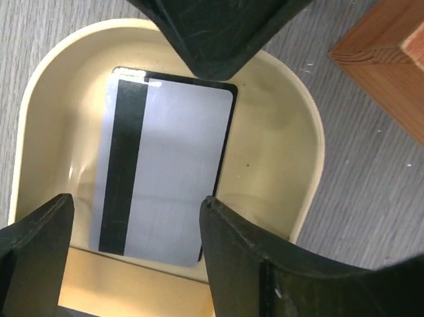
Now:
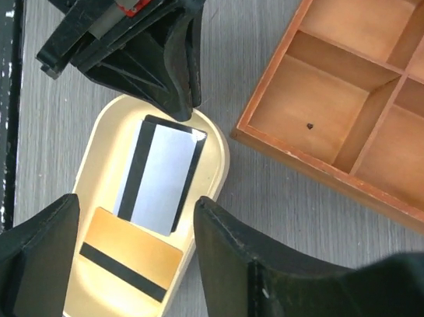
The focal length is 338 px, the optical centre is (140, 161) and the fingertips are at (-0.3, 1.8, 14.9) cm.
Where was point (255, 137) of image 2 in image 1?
[422, 69]
